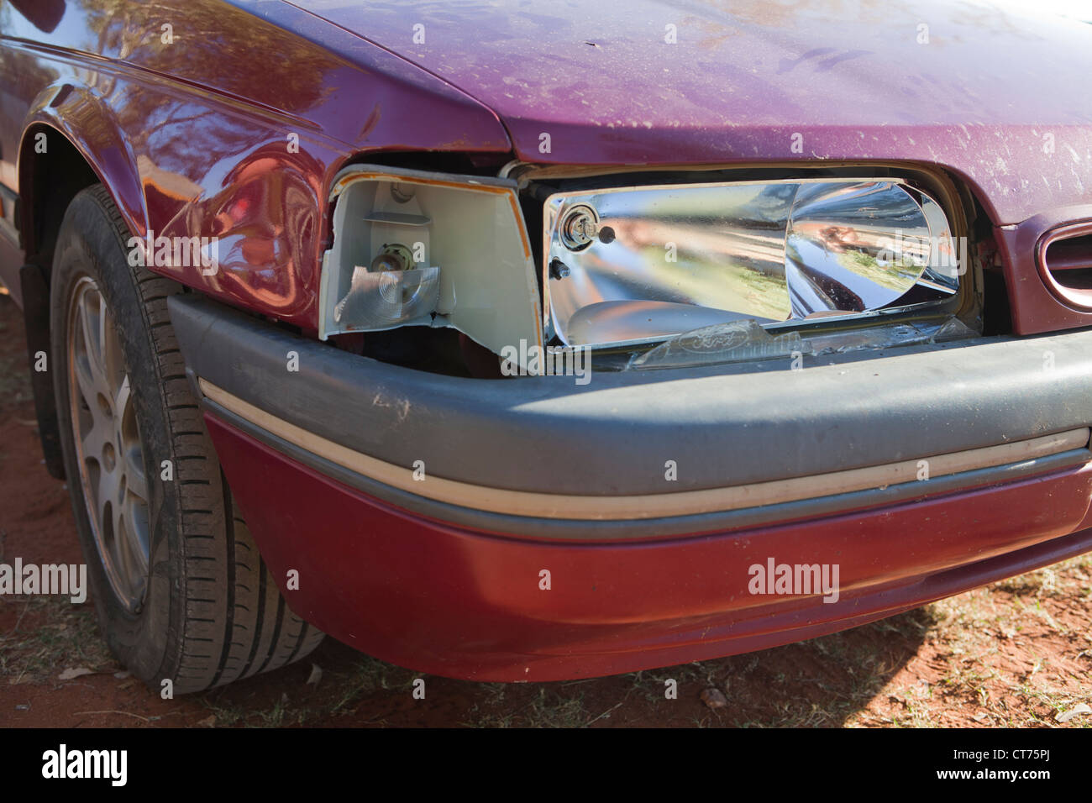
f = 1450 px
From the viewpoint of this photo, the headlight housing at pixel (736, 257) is 145.7 cm away.
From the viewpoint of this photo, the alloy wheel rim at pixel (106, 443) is 183.4 cm away.
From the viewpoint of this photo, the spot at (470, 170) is 135.7 cm away.
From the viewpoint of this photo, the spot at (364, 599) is 140.6 cm away.
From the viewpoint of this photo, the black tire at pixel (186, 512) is 157.2 cm away.
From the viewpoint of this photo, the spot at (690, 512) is 130.8 cm away.
